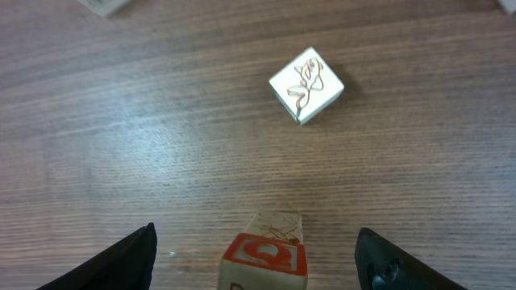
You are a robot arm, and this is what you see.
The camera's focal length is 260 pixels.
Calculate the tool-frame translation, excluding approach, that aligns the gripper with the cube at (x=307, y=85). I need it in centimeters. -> To center the cube at (x=307, y=85) on the tool axis, the gripper moves 2.8 centimeters to the right and 4.0 centimeters up.
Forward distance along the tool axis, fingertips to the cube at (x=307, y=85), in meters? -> The axial distance from the jaws to the cube at (x=307, y=85) is 0.073 meters.
